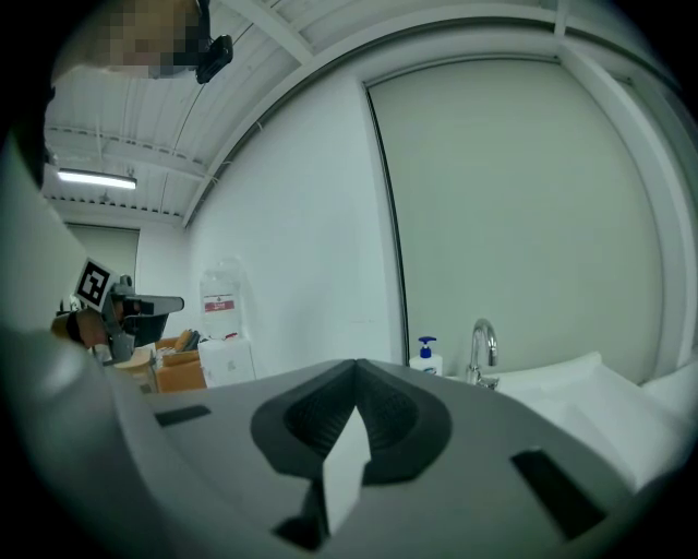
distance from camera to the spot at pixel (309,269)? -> 72.2 cm.
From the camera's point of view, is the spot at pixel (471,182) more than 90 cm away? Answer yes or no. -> No.
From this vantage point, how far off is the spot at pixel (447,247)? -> 58.7 cm.
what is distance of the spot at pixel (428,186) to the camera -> 62.0 cm.
